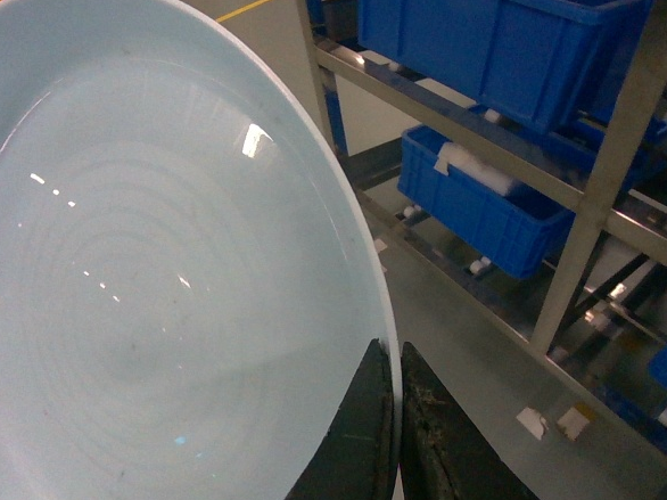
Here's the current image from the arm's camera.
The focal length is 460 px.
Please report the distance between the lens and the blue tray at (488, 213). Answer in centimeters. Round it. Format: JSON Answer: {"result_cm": 96}
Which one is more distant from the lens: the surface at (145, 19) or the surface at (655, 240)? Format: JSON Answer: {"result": "surface at (655, 240)"}
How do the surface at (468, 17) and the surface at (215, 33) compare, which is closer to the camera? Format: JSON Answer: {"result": "surface at (215, 33)"}
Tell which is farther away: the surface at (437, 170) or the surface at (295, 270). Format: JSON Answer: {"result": "surface at (437, 170)"}
